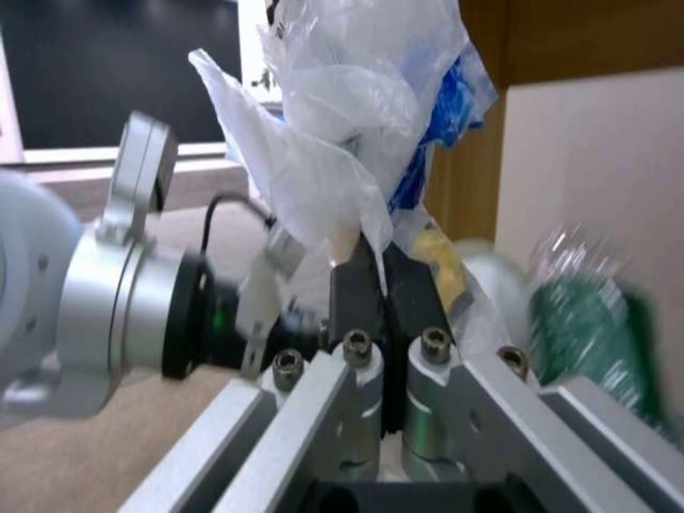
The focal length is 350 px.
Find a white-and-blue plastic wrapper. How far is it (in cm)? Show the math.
Pixel: (359, 66)
Edges: (251, 174), (470, 43)
Span in the image = √((470 - 251)² + (174 - 43)²) = 255 px
Actual span ≈ 9.3 cm
Depth = focal length × actual span / span in the image = 350 × 9.3 / 255 = 12.8 cm
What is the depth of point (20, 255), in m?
0.154
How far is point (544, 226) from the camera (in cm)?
93.4
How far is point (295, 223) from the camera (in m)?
0.136
